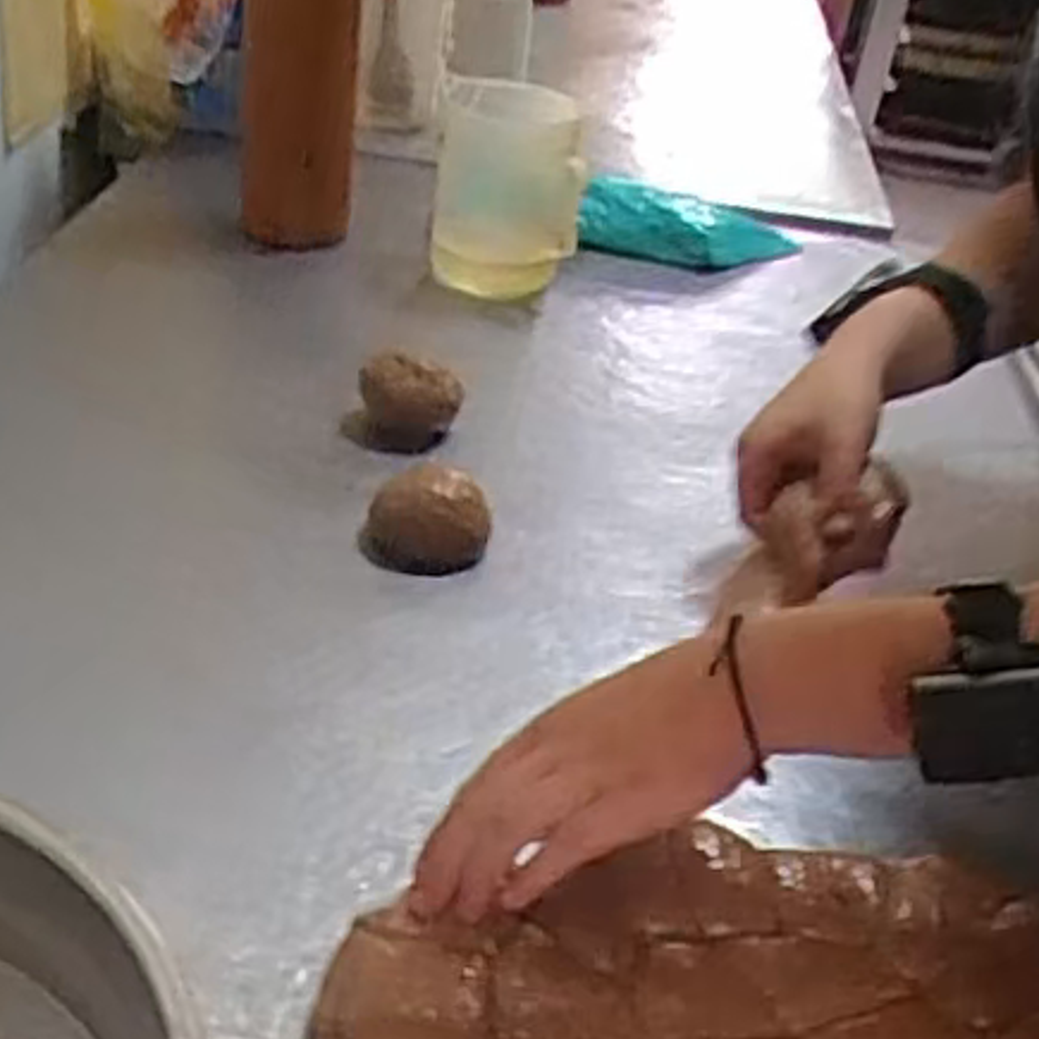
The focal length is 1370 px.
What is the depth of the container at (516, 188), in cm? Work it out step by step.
Edge pixels: (507, 80), (507, 301)
True span ≈ 17.1 cm
Apparent span = 301 - 80 = 221 px
Distance from the camera = focal length · true span / apparent span = 1370 · 17.1 / 221 = 106.0 cm
